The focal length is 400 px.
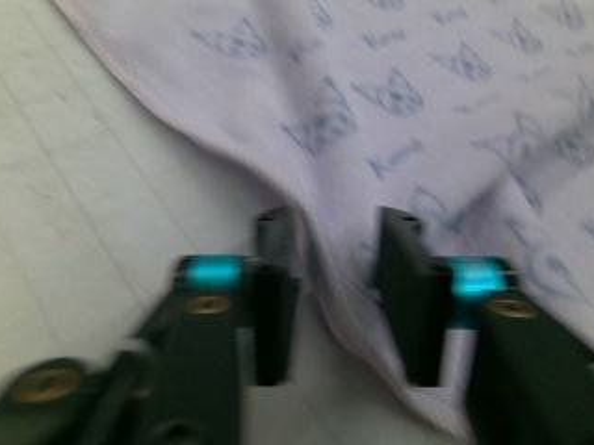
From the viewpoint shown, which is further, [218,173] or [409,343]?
[218,173]

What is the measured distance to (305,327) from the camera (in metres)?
0.097

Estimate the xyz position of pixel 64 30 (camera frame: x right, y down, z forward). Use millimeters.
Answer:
(-90, -74, 154)

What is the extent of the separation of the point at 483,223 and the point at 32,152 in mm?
143

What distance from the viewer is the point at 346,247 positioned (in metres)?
0.104

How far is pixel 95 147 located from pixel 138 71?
0.035 metres

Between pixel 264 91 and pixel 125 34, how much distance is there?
0.202 feet

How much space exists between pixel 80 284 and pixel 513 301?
100 mm

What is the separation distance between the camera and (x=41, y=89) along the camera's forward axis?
0.445ft

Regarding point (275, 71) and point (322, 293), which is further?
point (275, 71)

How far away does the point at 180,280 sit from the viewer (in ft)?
0.242

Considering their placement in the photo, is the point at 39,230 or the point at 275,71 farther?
the point at 275,71

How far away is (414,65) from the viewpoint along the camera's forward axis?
6.96 inches

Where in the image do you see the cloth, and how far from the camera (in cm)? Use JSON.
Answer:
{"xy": [457, 119], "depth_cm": 16.2}

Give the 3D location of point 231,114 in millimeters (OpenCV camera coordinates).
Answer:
(-22, -36, 133)

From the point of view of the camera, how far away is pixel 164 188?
12.5 centimetres

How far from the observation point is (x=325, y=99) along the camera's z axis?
141 mm

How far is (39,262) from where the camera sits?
0.105 m
